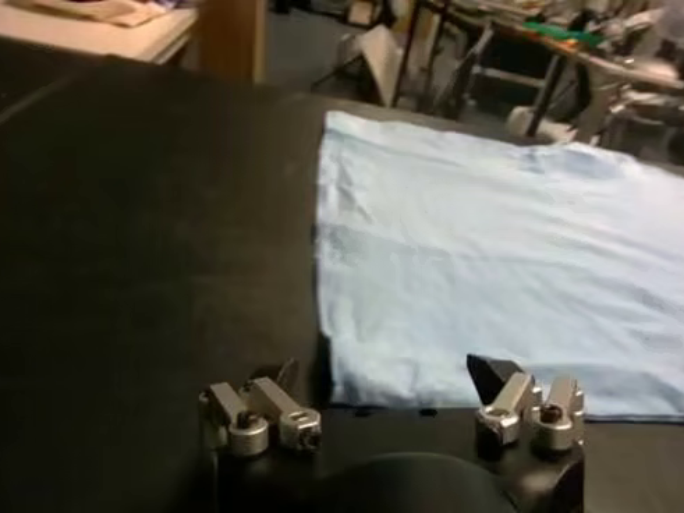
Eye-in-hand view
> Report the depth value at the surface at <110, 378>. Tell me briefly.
Approximately 21.9 centimetres.
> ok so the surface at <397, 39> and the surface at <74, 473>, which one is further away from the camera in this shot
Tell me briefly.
The surface at <397, 39> is deeper.
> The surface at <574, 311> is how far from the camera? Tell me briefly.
Estimated at 32.9 centimetres.
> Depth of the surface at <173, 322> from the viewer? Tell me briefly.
Close to 25.3 centimetres.
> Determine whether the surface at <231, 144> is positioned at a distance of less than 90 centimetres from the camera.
yes
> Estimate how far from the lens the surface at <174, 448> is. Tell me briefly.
I'd say 19.8 centimetres.
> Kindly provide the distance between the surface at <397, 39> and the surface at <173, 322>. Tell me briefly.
About 397.0 centimetres.
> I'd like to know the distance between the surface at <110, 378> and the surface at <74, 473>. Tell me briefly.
My estimate is 4.5 centimetres.
